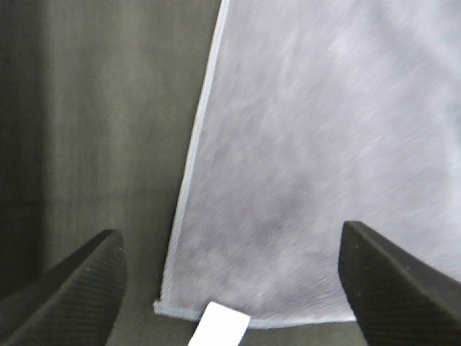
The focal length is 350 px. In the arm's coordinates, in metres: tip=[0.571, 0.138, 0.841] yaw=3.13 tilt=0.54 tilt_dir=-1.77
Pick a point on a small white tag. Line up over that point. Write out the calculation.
Small white tag: pixel (223, 326)
Where the gripper would land: (205, 234)
Error right in the picture ≈ 0.012 m
Error up in the picture ≈ -0.054 m
Picture right, in the arm's axes = (cos(yaw), sin(yaw)) = (cos(3.13), sin(3.13)) = (-1.000, 0.012)
Picture up, in the arm's axes = (-sin(yaw), cos(yaw)) = (-0.012, -1.000)
Move = error right × picture right + error up × picture up = 0.012 × (-1.000, 0.012) + (-0.054) × (-0.012, -1.000) = (-0.011, 0.054) m
Target = tip + move = (0.571, 0.138) + (-0.011, 0.054) = (0.560, 0.192) m
Length of the move = √((-0.011)² + 0.054²) = 0.055 m
Lined up before moving (within 0.02 m)? 0.055 ≥ 0.02, so no
